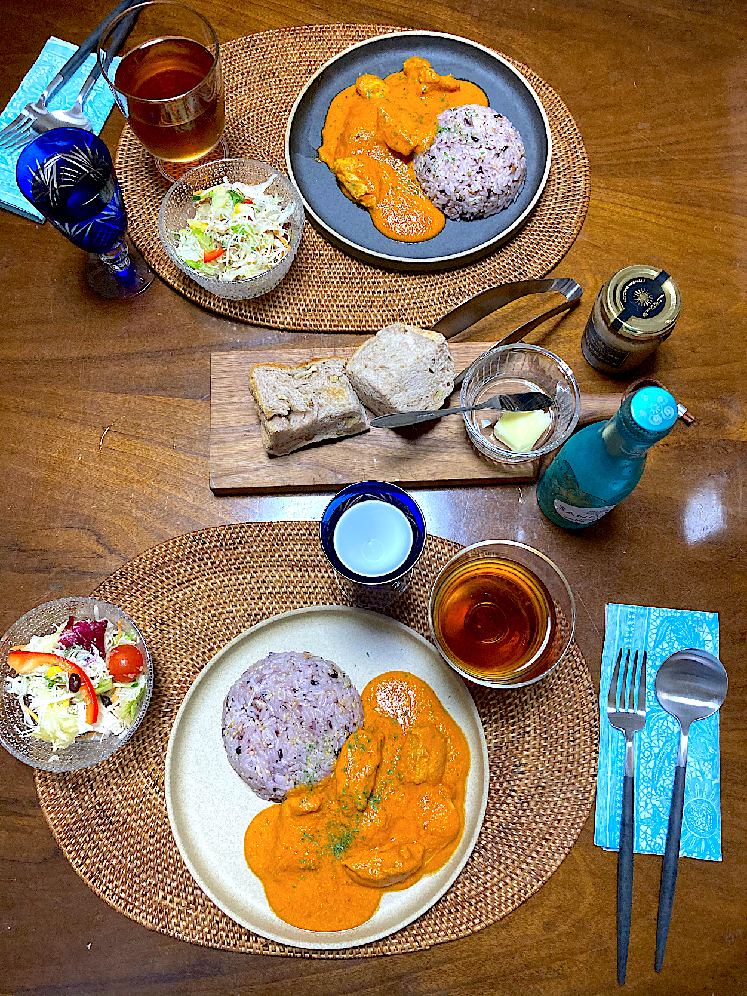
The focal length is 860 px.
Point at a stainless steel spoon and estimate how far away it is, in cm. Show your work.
Pixel: (687, 706)
Endpoints: (657, 969), (696, 649)
Apparent span = √((696 − 657)² + (969 − 649)²) = 322 px
Real span ≈ 20.9 cm
Distance = focal length × real span ÷ apparent span = 860 × 20.9 ÷ 322 = 55.8 cm
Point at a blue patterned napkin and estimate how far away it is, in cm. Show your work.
Pixel: (660, 741)
Endpoints: (654, 609), (663, 851)
Apparent span = √((663 − 654)² + (851 − 609)²) = 242 px
Real span ≈ 15.6 cm
Distance = focal length × real span ÷ apparent span = 860 × 15.6 ÷ 242 = 55.4 cm
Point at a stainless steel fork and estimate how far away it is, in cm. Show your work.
Pixel: (627, 724)
Endpoints: (621, 984), (627, 652)
Apparent span = √((627 − 621)² + (984 − 652)²) = 332 px
Real span ≈ 21.5 cm
Distance = focal length × real span ÷ apparent span = 860 × 21.5 ÷ 332 = 55.7 cm
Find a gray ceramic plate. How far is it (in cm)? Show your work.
Pixel: (234, 803)
Endpoints: (216, 904), (393, 620)
Apparent span = √((393 − 216)² + (904 − 620)²) = 335 px
Real span ≈ 21.6 cm
Distance = focal length × real span ÷ apparent span = 860 × 21.6 ÷ 335 = 55.5 cm
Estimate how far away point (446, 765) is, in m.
0.553
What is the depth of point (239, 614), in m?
0.578
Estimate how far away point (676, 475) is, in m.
0.601
